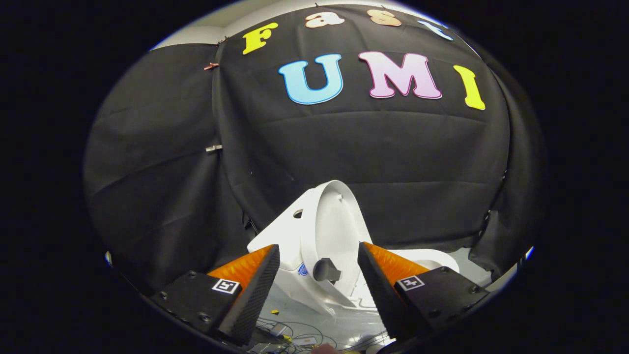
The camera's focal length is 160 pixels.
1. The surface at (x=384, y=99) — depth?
23.0 inches or so.
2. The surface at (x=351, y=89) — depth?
23.5 inches or so.
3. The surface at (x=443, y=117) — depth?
20.9 inches or so.
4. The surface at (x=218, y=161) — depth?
30.6 inches or so.
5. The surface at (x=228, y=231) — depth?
33.9 inches or so.
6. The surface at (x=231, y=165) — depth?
32.3 inches or so.
